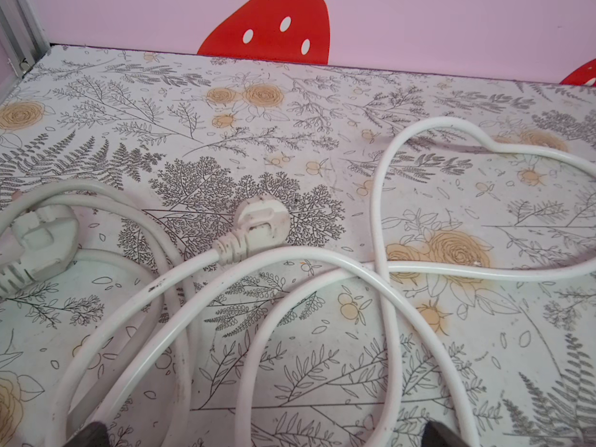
fingertip-to-white plug located at 260,231 lateral offset:
0.5 centimeters left
end effector to the white plug located at 260,231 axial:
9.6 centimeters
